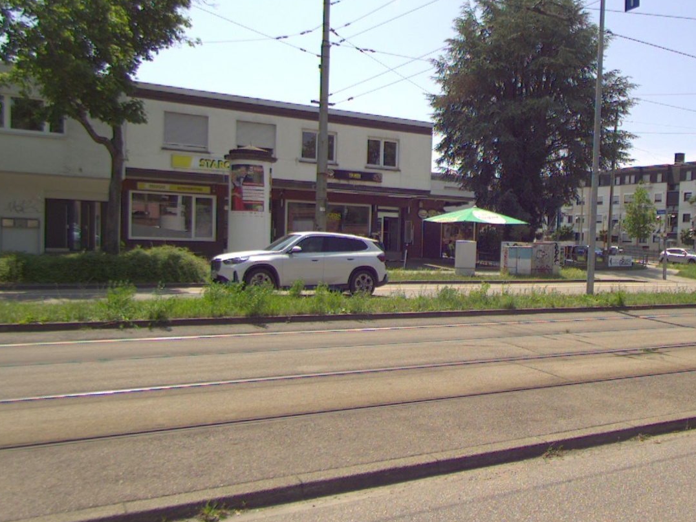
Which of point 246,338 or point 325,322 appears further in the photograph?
point 325,322

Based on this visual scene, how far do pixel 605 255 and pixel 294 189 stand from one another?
1710 cm

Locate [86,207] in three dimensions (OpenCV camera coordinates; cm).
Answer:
(-1076, -214, 2833)

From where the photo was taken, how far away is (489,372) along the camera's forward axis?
7.04m

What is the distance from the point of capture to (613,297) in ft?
47.1

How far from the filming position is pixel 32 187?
27.1 m

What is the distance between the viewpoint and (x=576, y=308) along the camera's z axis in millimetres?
13466

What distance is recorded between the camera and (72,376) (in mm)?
6885

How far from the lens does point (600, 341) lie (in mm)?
9298

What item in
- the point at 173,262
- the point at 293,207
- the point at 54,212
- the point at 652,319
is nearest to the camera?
the point at 652,319

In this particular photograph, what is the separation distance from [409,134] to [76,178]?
48.2ft

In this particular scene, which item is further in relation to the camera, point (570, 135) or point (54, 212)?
point (570, 135)

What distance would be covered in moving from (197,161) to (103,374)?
21.6 metres

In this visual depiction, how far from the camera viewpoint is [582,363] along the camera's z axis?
7531 mm

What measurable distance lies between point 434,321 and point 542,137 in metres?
31.9

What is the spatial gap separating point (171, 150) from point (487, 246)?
805 inches

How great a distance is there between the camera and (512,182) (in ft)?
138

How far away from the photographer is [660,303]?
48.3 feet

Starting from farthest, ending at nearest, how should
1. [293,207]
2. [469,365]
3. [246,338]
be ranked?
1. [293,207]
2. [246,338]
3. [469,365]

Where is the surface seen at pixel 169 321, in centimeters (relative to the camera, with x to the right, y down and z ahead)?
(-271, 90, 1032)

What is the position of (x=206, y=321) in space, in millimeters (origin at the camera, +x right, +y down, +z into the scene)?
(-2186, 912, 10427)

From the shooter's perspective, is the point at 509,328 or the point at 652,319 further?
the point at 652,319

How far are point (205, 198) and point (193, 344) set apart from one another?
81.9 feet
